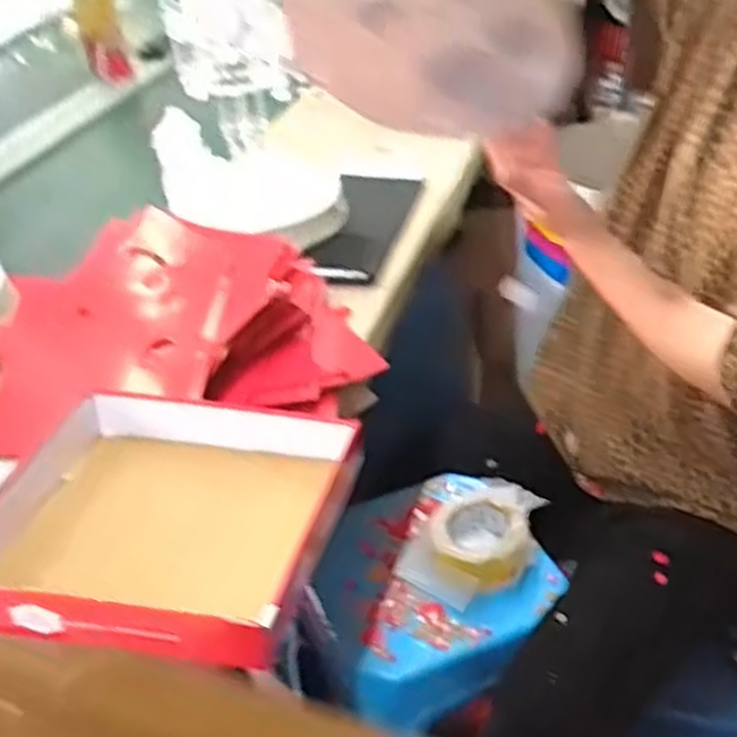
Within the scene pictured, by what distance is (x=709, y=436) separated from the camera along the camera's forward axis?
90.6cm

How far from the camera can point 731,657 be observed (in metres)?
1.325

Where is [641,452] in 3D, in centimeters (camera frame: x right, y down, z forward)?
(33.7, 10.4, 98.0)

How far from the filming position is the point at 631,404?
1035mm

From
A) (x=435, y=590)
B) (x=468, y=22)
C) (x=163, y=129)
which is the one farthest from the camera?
(x=163, y=129)

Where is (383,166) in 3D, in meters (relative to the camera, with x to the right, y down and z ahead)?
(0.032, -0.272, 1.280)

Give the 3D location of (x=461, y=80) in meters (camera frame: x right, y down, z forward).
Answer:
(0.078, -0.212, 0.695)

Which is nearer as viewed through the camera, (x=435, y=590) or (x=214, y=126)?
(x=435, y=590)

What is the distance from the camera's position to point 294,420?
827 millimetres

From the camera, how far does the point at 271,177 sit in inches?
48.17

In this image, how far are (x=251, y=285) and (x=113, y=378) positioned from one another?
250mm

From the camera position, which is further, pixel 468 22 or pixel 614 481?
pixel 614 481

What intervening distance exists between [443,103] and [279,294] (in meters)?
0.251

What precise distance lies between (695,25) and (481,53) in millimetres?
426

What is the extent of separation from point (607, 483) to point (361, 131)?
0.596m

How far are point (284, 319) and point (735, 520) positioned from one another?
0.539 metres

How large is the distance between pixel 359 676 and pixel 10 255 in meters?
0.857

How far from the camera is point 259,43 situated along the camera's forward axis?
114.1cm

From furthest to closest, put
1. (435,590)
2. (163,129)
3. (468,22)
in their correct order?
(163,129)
(435,590)
(468,22)

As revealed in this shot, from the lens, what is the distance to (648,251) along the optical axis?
0.972 m

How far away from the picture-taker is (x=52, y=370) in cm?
94.0

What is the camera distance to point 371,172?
1279 mm

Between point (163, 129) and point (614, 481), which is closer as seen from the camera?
point (614, 481)
